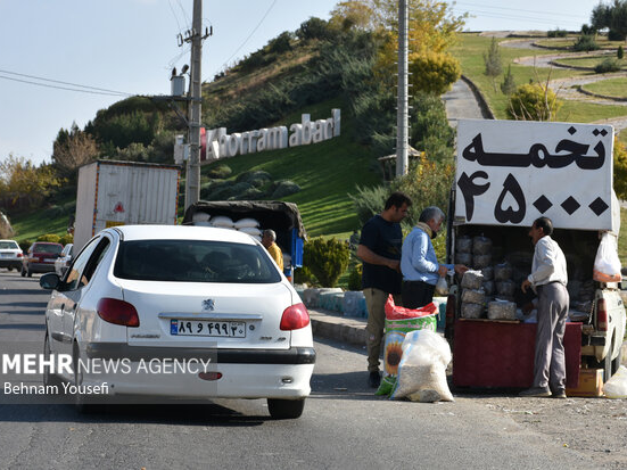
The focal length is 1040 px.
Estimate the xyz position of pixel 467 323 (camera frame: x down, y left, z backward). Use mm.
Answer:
(974, -1686, -11353)

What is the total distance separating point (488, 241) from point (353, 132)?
5388 centimetres

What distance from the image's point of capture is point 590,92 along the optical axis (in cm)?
7917

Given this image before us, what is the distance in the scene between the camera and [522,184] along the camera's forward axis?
1188 centimetres

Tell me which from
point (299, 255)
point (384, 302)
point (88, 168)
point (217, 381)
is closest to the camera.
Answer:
point (217, 381)

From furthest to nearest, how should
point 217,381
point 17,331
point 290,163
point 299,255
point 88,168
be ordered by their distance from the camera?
1. point 290,163
2. point 88,168
3. point 299,255
4. point 17,331
5. point 217,381

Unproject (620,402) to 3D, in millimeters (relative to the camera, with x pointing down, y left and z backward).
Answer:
(1743, -3202, -10777)

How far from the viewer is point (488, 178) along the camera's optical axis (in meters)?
11.9

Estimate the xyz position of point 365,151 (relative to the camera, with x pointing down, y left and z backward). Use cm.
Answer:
(-504, -318, -6283)

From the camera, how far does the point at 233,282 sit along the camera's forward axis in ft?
27.1

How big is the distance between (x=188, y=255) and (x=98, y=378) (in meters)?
1.28

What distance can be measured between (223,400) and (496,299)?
379 cm

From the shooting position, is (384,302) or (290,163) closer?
(384,302)

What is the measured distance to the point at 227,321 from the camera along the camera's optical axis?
7.94 m

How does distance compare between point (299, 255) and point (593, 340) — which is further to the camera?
point (299, 255)

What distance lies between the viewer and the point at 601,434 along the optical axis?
8.51 metres

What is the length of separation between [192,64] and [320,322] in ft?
50.8

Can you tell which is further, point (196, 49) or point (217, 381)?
point (196, 49)

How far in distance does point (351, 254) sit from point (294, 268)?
767 centimetres

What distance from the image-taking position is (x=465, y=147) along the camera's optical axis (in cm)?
1191

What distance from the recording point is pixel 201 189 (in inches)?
2538

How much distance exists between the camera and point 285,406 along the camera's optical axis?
855 centimetres

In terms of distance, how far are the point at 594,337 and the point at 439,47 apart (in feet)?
203
